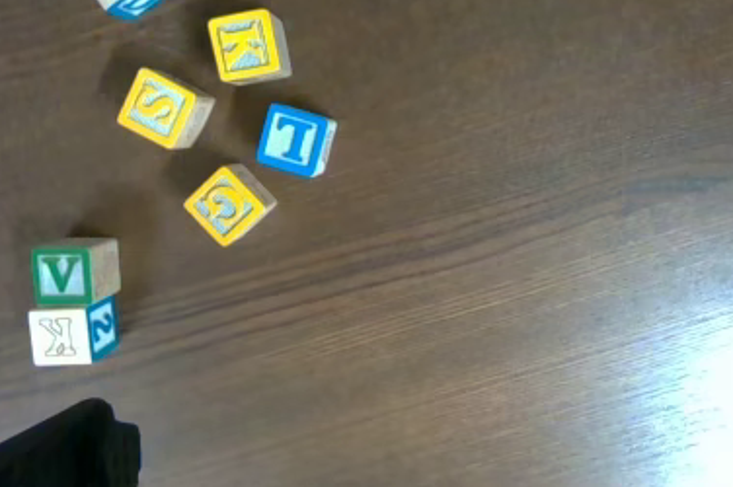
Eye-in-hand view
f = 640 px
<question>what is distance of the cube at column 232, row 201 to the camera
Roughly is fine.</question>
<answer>0.32 m</answer>
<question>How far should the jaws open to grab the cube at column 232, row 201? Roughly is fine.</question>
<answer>0.03 m</answer>
